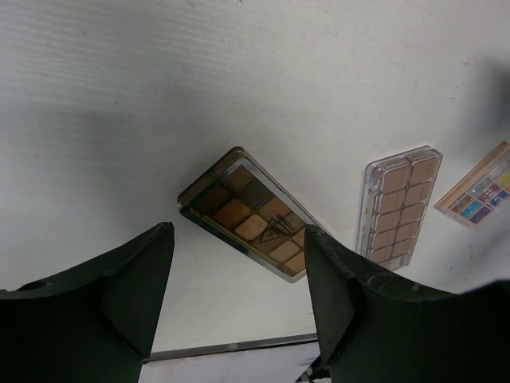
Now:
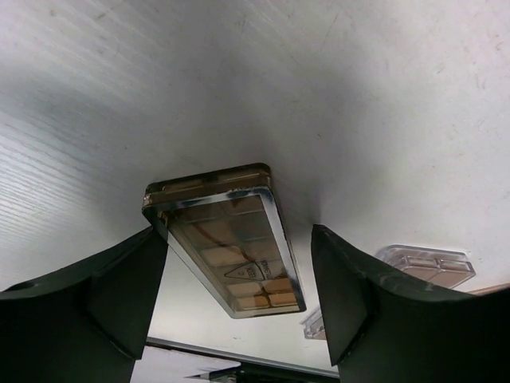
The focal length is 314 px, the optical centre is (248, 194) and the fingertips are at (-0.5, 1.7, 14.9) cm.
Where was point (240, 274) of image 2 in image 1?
[269, 235]
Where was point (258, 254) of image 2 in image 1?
[274, 214]
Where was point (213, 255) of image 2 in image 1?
[245, 230]
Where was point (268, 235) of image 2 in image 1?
[270, 196]
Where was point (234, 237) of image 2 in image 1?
[249, 208]
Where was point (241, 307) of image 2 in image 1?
[293, 271]
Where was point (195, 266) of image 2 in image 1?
[240, 247]
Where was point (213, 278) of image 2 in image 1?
[257, 252]
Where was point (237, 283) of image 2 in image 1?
[276, 248]
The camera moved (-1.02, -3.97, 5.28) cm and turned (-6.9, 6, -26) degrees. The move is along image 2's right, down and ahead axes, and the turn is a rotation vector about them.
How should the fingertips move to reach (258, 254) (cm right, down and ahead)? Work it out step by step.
In image 1: (274, 214)
Lens distortion: small
Without the rotation = (274, 214) rotated by (6.9, -6, 26) degrees = (239, 179)
Shift in y = 179 - 254 = -75 px
Pixels from centre = 179 - 194 = -15 px
Depth = (focal length * move down - pixels from centre * move ahead) / shift = (314 * (-3.97) - (-15) * 5.28) / (-75) = (-1246.58 - (-79.2)) / (-75) = -1167.38 / (-75) = 15.6 cm
Right of the camera = (x - centre x) * depth / focal length = (258 - 248) * 15.6 / 314 = 0.5 cm
Down from the camera = (y - centre y) * depth / focal length = (254 - 194) * 15.6 / 314 = 3.0 cm
Offset = (right, down, depth) - fingertips = (0.5, 3.0, 15.6) - (-0.5, 1.7, 14.9) = (1.0, 1.3, 0.7) cm
Would closing now pinch that exact spot? maybe
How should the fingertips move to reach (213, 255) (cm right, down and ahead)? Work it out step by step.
In image 1: (245, 230)
Lens distortion: small
Without the rotation = (245, 230) rotated by (6.9, -6, 26) degrees = (206, 181)
Shift in y = 181 - 255 = -74 px
Pixels from centre = 181 - 194 = -13 px
Depth = (focal length * move down - pixels from centre * move ahead) / shift = (314 * (-3.97) - (-13) * 5.28) / (-74) = (-1246.58 - (-68.64)) / (-74) = -1177.94 / (-74) = 15.9 cm
Right of the camera = (x - centre x) * depth / focal length = (213 - 248) * 15.9 / 314 = -1.8 cm
Down from the camera = (y - centre y) * depth / focal length = (255 - 194) * 15.9 / 314 = 3.1 cm
Offset = (right, down, depth) - fingertips = (-1.8, 3.1, 15.9) - (-0.5, 1.7, 14.9) = (-1.3, 1.4, 1.0) cm
Would closing now pinch that exact spot? maybe
